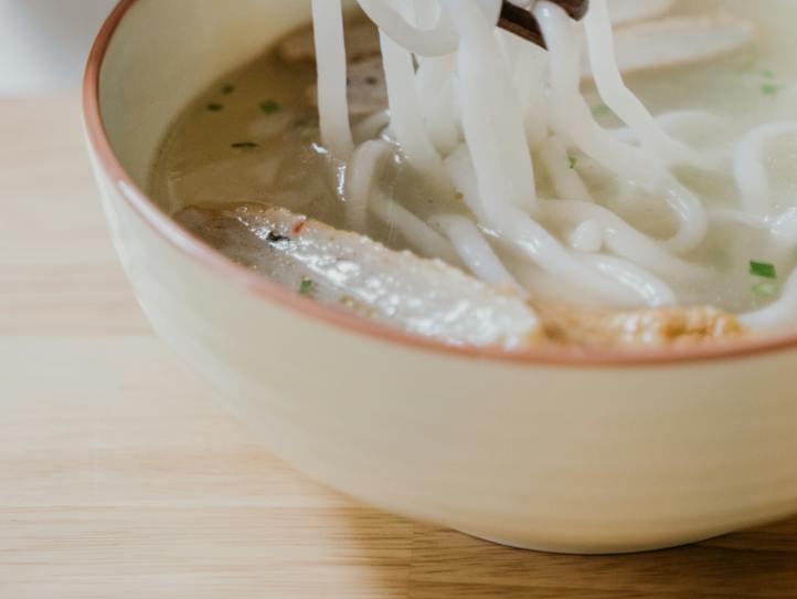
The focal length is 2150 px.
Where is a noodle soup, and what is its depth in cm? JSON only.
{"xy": [736, 170], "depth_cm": 42.7}
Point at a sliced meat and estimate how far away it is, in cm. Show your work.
Position in the image: (367, 276)
Opposite edges: (181, 213), (539, 336)
Span in the image = √((539 − 181)² + (336 − 213)²) = 379 px
Real span ≈ 6.5 cm
Distance = focal length × real span / span in the image = 2150 × 6.5 / 379 = 36.9 cm
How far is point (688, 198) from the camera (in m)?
0.414
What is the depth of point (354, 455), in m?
0.330
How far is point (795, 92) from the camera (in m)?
0.452
